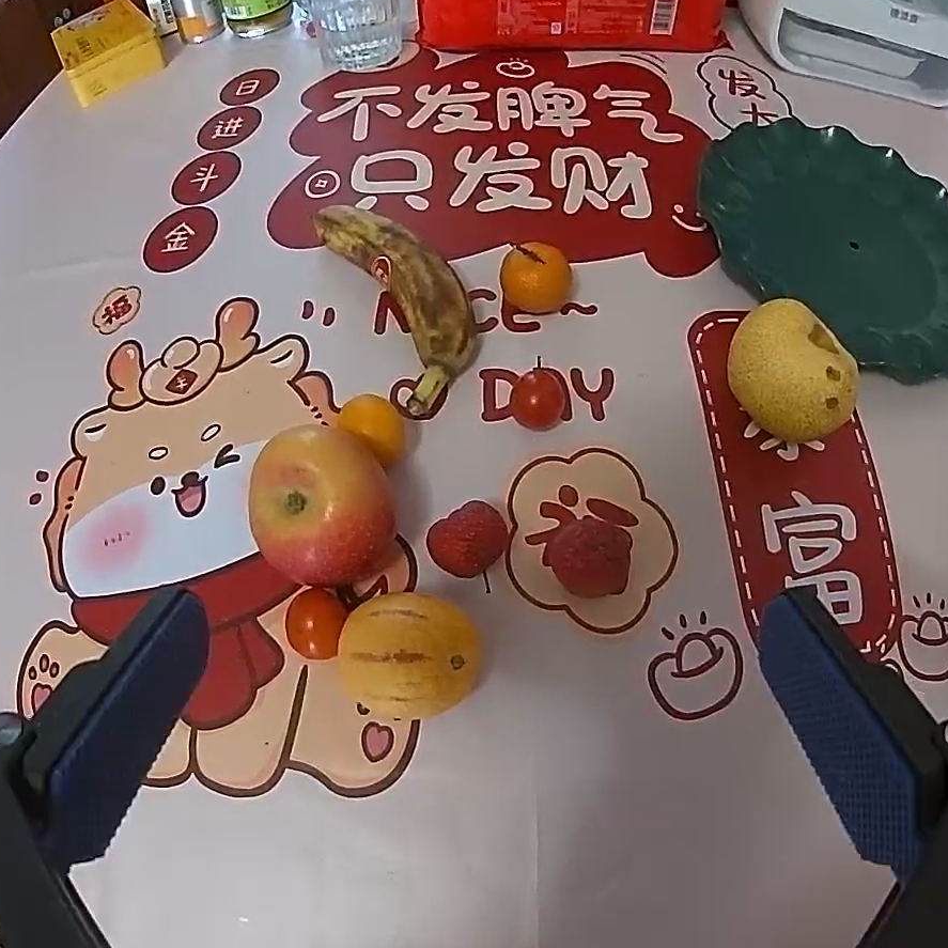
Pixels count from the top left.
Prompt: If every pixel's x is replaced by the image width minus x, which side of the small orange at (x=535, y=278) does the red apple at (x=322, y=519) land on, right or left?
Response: Right.

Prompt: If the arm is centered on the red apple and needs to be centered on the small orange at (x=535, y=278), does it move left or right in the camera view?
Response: Right.

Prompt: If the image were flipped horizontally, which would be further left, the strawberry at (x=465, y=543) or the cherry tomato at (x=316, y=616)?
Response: The strawberry.

